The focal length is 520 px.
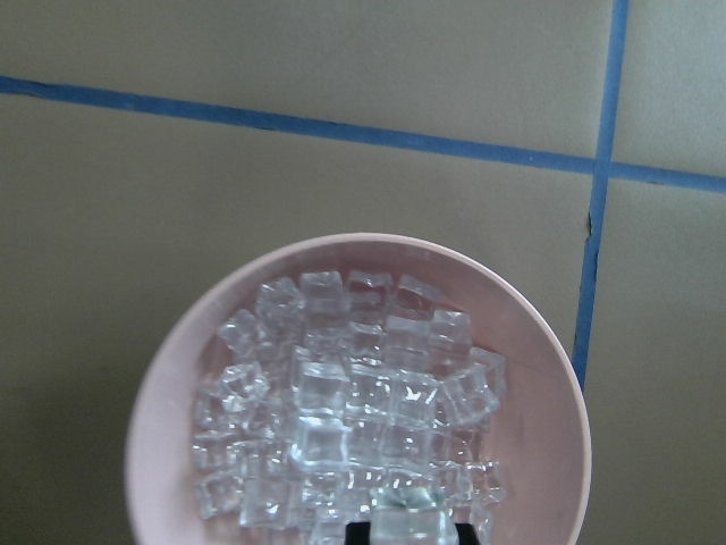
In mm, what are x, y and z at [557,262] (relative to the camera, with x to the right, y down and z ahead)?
(123, -5, 335)

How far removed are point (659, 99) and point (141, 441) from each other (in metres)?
0.358

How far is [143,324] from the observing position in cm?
30.9

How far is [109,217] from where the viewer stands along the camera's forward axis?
306mm

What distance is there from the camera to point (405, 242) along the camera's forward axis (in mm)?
223

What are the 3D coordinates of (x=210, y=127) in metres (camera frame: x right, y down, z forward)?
(-0.091, -0.084, 0.310)

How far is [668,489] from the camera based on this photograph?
0.348 meters

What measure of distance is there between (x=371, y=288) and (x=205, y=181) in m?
0.120

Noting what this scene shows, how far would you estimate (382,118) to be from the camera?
32.0 centimetres

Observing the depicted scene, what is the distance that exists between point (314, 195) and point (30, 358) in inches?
7.49

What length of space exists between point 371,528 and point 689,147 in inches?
12.81

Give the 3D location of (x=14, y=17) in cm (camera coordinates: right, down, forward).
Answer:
(-20.0, -14.4, 29.7)

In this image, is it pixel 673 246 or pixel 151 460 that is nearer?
pixel 151 460

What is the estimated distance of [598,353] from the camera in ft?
1.115

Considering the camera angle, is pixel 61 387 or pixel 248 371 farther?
pixel 61 387

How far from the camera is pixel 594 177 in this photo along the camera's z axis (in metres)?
0.335

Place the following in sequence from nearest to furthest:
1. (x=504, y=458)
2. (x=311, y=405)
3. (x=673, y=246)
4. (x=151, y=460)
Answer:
(x=151, y=460)
(x=311, y=405)
(x=504, y=458)
(x=673, y=246)

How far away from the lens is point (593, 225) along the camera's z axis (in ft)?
1.104

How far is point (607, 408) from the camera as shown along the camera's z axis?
342 mm

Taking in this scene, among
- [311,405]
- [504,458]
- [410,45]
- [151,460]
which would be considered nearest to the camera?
[151,460]

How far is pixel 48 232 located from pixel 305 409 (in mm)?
182

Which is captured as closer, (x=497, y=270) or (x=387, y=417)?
(x=387, y=417)

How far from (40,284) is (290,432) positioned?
17.1 cm
